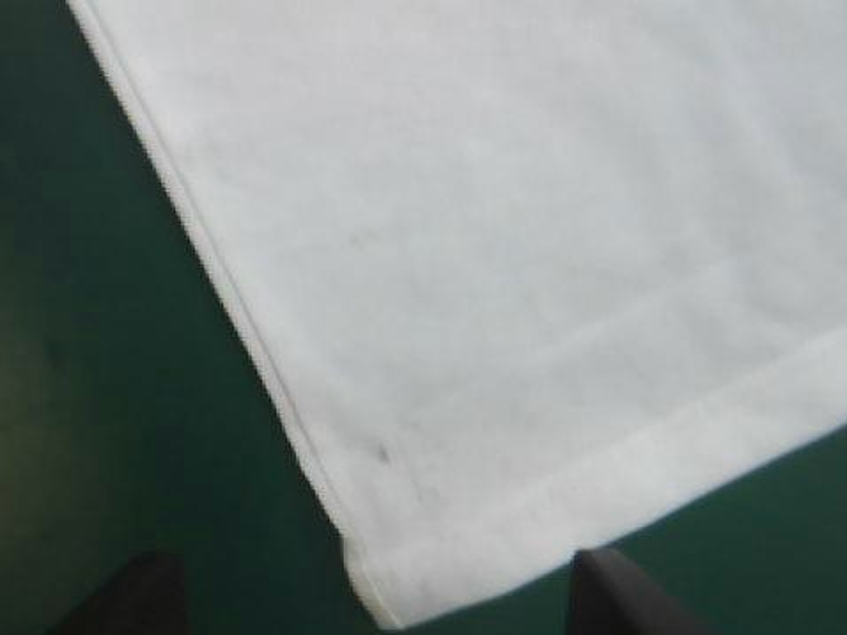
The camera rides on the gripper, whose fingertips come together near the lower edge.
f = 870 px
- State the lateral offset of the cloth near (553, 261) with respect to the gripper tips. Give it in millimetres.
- 38 mm to the right
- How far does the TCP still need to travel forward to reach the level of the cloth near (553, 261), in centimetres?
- 8.6 cm
